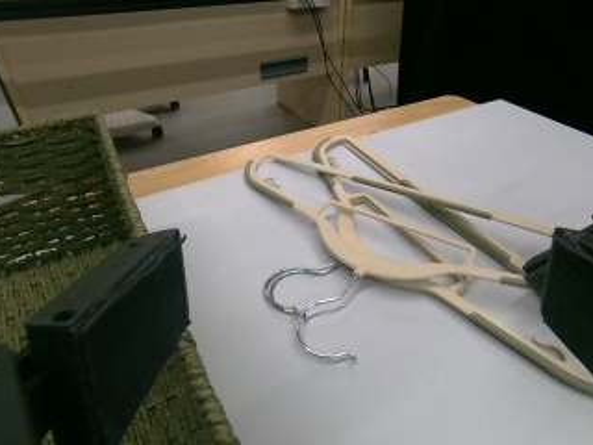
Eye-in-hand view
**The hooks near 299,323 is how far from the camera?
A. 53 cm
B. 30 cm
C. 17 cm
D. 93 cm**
B

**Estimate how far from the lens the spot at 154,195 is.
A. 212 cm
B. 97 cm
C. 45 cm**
C

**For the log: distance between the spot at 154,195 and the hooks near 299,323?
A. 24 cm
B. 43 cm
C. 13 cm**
A

